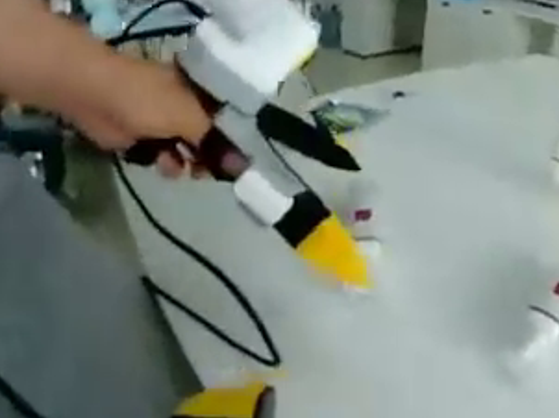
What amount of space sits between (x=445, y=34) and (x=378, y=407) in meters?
3.190

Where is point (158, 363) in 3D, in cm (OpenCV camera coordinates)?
(-9.8, 10.9, 26.5)

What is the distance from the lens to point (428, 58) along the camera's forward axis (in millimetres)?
2972

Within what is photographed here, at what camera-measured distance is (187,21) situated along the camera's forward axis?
478 millimetres

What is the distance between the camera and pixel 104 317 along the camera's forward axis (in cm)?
30.8

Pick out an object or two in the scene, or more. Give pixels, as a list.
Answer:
- black cable (223, 280)

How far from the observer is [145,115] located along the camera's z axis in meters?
0.216

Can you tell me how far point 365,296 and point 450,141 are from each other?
0.290 m

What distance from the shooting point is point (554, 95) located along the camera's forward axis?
606 millimetres

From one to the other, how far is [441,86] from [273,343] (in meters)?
0.593

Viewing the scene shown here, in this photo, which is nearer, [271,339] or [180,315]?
[271,339]

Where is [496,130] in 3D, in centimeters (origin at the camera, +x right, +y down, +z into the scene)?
(30.3, -11.7, 48.2)

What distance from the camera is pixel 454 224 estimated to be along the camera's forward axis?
33.1cm

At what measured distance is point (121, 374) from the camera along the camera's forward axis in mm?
259

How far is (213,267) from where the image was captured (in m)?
0.330

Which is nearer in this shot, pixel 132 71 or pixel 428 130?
pixel 132 71

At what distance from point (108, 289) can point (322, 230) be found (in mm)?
226

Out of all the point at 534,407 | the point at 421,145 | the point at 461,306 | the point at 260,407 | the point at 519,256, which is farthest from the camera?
the point at 421,145
